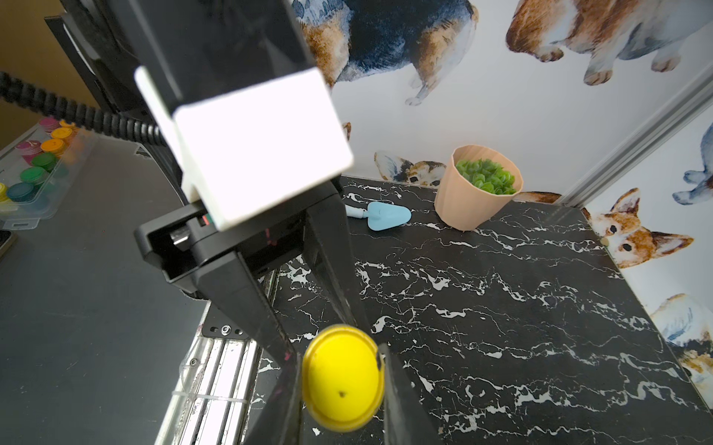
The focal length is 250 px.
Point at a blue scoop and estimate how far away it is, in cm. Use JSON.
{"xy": [387, 215], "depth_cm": 51.0}
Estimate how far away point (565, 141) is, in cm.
53.8
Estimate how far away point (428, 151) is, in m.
0.584
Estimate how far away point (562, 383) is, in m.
0.380
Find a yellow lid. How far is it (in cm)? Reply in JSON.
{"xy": [342, 376], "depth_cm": 8.9}
